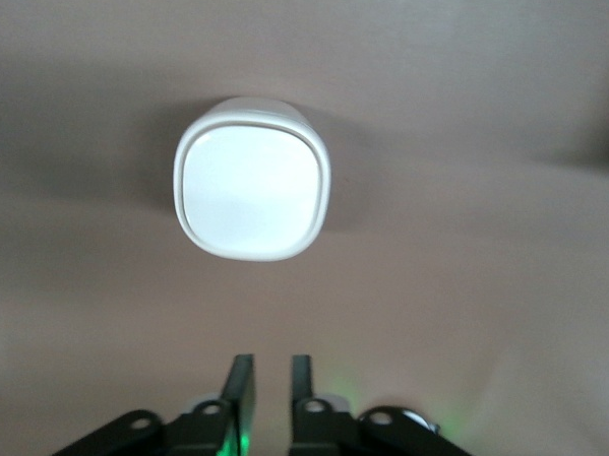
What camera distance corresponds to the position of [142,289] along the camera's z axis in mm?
532

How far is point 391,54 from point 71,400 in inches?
27.12

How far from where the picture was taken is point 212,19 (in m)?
0.392

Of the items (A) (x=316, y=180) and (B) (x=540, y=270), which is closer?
(A) (x=316, y=180)

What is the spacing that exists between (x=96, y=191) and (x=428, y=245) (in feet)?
1.395

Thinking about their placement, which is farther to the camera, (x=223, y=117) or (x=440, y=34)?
(x=440, y=34)

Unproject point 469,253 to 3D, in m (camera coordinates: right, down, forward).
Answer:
(0.225, 0.035, 0.534)

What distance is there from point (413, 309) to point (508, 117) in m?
0.285

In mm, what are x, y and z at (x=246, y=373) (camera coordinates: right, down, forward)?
(-20, 51, 136)

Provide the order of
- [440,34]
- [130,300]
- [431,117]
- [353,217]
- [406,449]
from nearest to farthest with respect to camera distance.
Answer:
[406,449] < [440,34] < [431,117] < [353,217] < [130,300]

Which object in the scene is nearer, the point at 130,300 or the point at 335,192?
the point at 335,192

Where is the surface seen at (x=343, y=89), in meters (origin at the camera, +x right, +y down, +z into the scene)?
(0.042, -0.151, 0.430)

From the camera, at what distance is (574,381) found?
0.664 m

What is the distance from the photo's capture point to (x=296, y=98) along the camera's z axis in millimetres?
431

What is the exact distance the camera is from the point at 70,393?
0.612 meters

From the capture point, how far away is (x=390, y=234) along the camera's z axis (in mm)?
514

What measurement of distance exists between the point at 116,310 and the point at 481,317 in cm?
53.3

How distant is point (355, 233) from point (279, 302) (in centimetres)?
14.8

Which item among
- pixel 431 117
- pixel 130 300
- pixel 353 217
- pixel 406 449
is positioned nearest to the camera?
pixel 406 449

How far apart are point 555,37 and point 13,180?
0.628m

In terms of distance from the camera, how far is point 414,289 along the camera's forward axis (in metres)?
0.557

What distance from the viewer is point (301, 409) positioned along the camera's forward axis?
107mm

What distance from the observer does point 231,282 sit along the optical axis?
1.755 ft
